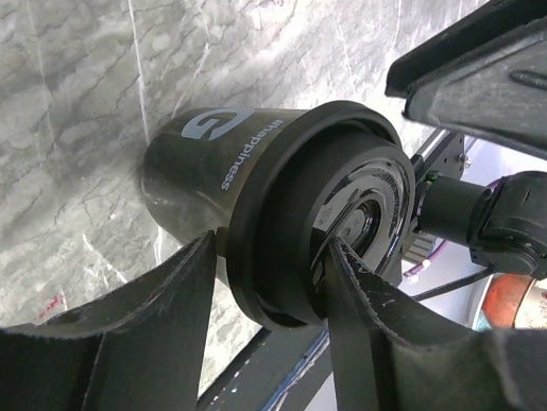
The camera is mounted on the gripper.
the camera and the lidded coffee cup at (203, 172) more than 0.09 metres apart? Return a boolean. true
Taking 0.24 metres as the threshold, is the spot at (49, 247) beyond it from the camera? Return a boolean. false
So how far away from us is the spot at (35, 244) in this picture (m)? Round it. Digits only. 0.18
What distance is the spot at (509, 258) from the camera at (m)? Round it. Digits only. 0.35
How far is the spot at (300, 393) located from the lidded coffee cup at (203, 172) (m)? Round it. Digits only. 0.28
What's the depth of the spot at (300, 393) in this frame (m)? Round it. Digits only. 0.36
the depth at the spot at (502, 115) (m)? Round it. Digits only. 0.14
What distance is the spot at (358, 78) from the camera at (m)? Round it. Digits only. 0.31
